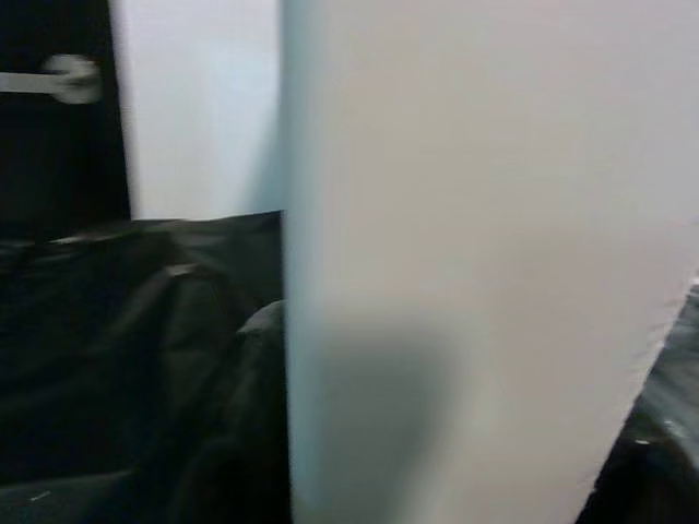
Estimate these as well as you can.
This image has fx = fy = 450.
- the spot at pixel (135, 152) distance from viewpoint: 58 cm
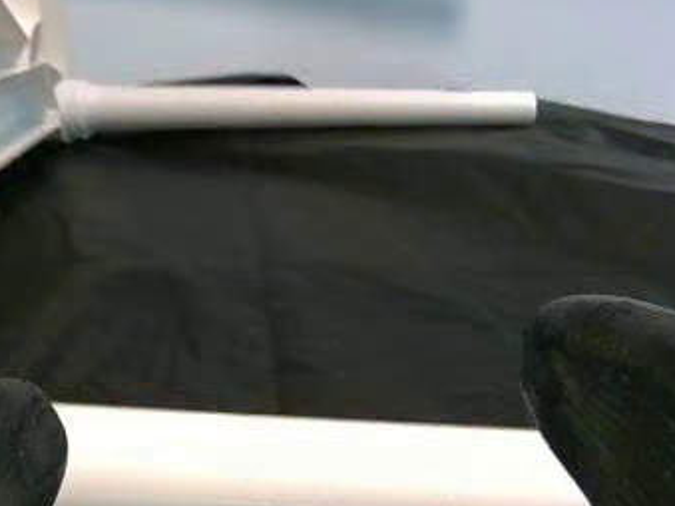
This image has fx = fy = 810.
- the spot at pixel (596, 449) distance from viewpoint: 9 cm
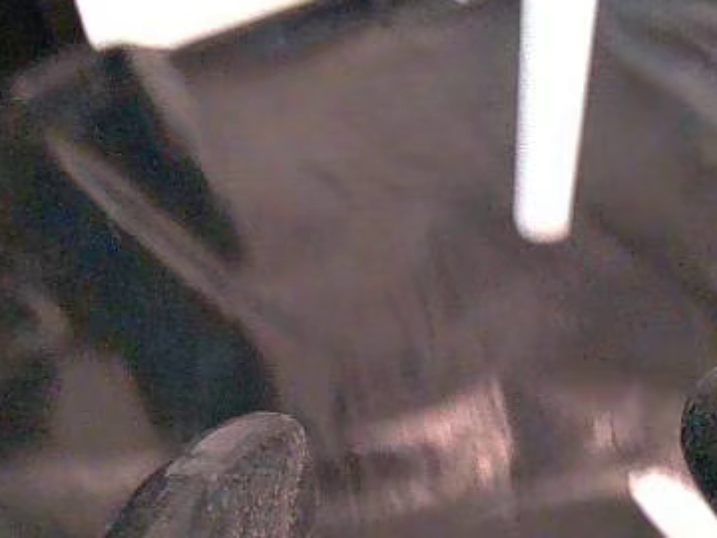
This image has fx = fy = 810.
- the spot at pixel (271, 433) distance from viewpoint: 9 cm
